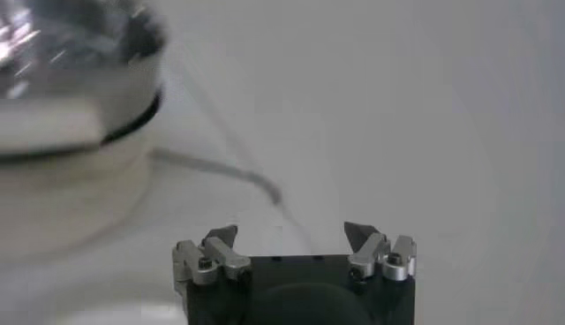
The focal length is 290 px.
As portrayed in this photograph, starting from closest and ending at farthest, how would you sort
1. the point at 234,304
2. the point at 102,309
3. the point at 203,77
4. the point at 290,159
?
1. the point at 234,304
2. the point at 102,309
3. the point at 290,159
4. the point at 203,77

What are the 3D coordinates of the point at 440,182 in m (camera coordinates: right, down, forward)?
(0.198, 0.018, 0.368)

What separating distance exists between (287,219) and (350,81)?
0.238 meters

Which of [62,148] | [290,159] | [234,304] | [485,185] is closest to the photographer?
[234,304]

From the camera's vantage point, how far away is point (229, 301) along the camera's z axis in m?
0.130

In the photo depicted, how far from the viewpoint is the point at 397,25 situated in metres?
0.381

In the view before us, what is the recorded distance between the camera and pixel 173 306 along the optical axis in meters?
0.306

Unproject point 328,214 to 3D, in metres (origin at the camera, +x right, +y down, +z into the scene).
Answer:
(0.067, 0.070, 0.440)

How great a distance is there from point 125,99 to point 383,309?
0.887 feet

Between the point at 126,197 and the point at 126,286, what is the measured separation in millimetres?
111

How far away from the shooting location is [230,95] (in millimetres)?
568

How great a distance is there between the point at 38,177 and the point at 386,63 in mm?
402

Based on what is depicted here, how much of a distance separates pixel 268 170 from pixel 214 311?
39.4 centimetres

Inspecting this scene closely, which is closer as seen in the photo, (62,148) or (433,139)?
(62,148)

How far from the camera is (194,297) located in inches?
5.31

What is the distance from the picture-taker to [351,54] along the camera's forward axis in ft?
1.357

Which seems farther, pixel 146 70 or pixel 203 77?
pixel 203 77

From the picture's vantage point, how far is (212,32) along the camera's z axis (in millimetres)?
589

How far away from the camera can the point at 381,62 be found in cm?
39.4

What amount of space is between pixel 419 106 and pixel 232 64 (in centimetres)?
35.0

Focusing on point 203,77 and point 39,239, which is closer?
point 39,239

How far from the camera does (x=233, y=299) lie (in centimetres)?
13.1

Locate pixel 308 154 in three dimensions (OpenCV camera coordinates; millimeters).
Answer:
(37, -21, 455)
